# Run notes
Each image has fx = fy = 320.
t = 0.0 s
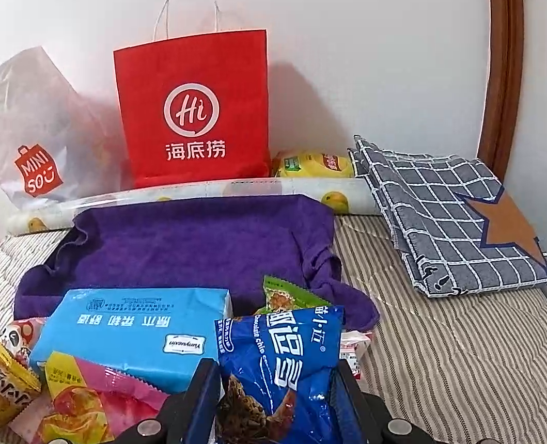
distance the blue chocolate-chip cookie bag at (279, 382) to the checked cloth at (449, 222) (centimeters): 38.6
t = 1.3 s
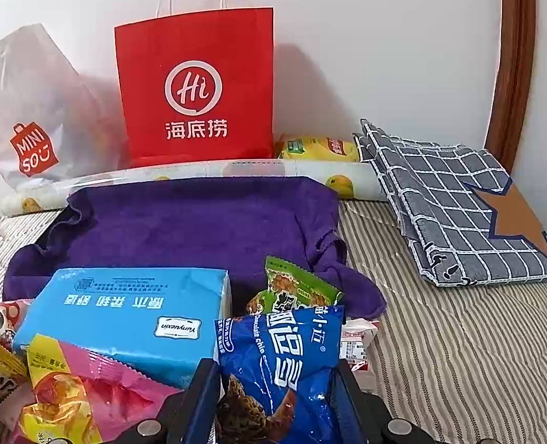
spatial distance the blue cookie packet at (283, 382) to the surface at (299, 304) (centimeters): 12.5
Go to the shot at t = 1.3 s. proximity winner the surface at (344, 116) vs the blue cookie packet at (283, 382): blue cookie packet at (283, 382)
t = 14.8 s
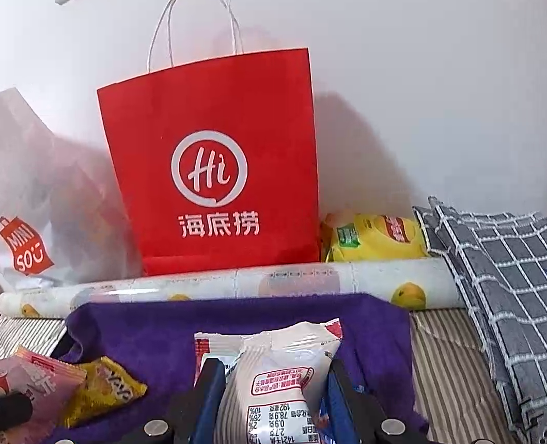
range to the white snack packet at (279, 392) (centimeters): 9.0
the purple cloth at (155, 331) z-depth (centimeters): 31.2
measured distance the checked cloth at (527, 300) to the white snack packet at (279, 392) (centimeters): 32.1
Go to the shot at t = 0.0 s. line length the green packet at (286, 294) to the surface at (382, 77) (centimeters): 49.0
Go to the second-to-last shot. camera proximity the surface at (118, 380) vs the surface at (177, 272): surface at (118, 380)
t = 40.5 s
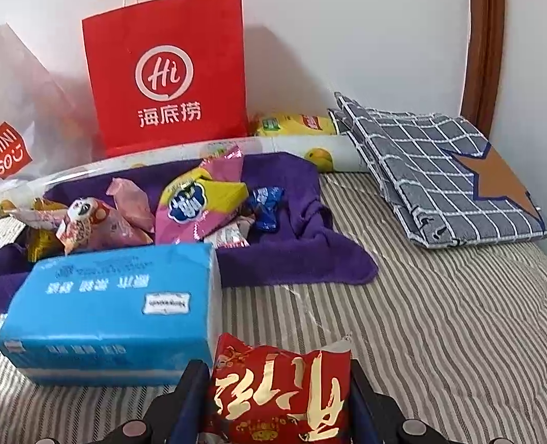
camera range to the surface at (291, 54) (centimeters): 51.5
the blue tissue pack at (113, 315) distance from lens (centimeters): 15.8
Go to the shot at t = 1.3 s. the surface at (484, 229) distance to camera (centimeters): 35.1
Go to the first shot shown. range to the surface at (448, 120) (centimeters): 56.6
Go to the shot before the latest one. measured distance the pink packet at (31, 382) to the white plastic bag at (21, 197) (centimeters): 26.6
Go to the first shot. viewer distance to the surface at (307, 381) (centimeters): 9.3
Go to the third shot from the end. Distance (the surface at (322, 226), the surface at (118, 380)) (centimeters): 22.9
